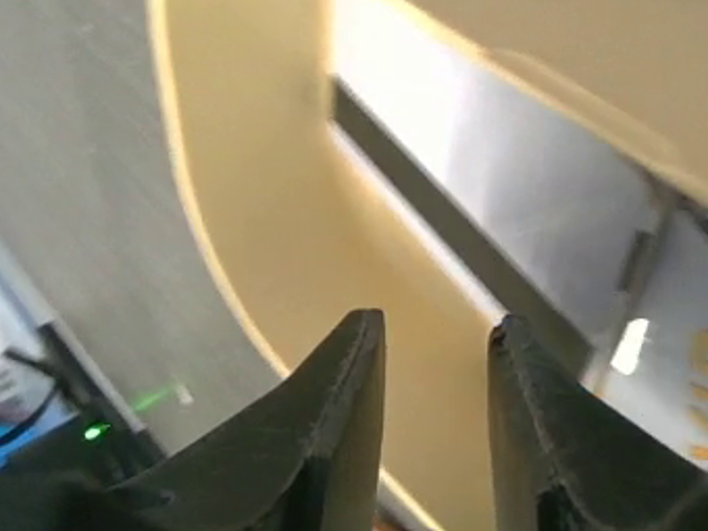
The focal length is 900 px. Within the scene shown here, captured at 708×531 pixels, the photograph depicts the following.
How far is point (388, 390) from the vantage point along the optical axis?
0.175m

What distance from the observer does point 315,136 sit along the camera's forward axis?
0.190m

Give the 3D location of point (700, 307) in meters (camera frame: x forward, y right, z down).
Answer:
(0.131, 0.052, 0.006)

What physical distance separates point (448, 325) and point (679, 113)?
0.098 metres

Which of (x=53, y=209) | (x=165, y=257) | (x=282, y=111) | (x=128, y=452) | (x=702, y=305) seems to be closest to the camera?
(x=702, y=305)

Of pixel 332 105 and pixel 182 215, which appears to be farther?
pixel 182 215

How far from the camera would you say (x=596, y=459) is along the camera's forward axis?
8.3 cm

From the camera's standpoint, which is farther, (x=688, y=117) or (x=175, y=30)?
(x=175, y=30)

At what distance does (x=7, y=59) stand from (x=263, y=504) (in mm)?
415

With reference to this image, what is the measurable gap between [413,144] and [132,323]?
0.325 metres

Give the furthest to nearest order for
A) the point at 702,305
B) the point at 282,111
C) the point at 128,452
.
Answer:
the point at 128,452 → the point at 282,111 → the point at 702,305

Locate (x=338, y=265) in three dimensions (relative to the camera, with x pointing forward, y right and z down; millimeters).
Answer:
(187, -3, 0)

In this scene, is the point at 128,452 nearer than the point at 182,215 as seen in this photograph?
No

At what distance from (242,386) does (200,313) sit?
34mm

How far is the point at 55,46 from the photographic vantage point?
1.202 feet

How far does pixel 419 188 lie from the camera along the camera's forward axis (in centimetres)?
17.5

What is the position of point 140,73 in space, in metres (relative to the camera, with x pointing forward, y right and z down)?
(0.307, -0.070, -0.064)

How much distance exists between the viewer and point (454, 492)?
0.167 m

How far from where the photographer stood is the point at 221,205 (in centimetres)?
18.1

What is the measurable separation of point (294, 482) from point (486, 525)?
0.093m

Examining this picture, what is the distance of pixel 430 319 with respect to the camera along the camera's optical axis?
182 mm

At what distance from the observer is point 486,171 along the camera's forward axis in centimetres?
15.7

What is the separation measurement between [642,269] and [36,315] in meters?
0.617
